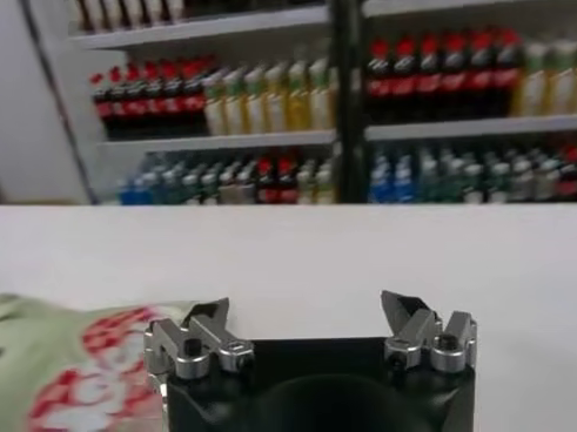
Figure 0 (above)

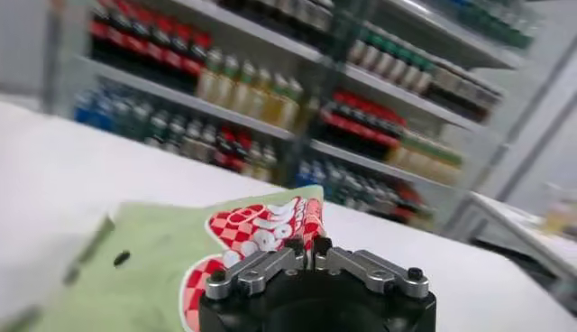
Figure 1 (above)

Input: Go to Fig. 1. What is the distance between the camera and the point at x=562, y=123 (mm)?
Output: 2225
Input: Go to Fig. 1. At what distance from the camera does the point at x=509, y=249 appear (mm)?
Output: 2665
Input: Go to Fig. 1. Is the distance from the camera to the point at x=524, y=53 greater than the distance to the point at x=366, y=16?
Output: Yes
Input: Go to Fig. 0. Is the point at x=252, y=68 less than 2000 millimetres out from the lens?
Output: Yes
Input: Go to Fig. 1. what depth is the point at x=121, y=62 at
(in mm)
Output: 1156
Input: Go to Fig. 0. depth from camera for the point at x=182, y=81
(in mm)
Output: 1320
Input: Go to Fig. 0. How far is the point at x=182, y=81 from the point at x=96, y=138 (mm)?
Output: 443
